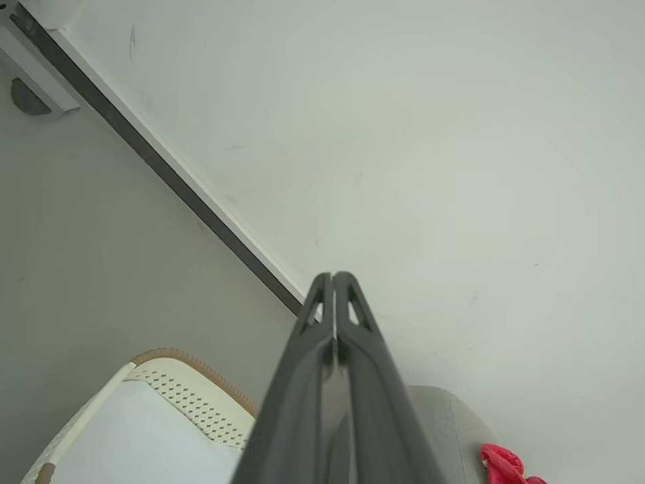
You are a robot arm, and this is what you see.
**How much distance separates the camera from the point at 463,406?**
~66.6 cm

**Guess how far the point at 109,179 is from the lens.**
~64.6 cm

**Can you tell how much farther the camera is from the point at 375,257 than from the point at 64,386?**
~37.1 cm

**How far is the point at 521,189 from me, looking through this camera?**
~66.2 cm

**Is it the case that the point at 140,366 is closer to the camera than the point at 43,59?**
Yes

**If you measured straight from the point at 109,179 to the point at 521,189 with a ruler, what would you get?**
~82.5 cm

**How much is the distance from the point at 375,257 to the point at 64,386?**
~62.2 cm

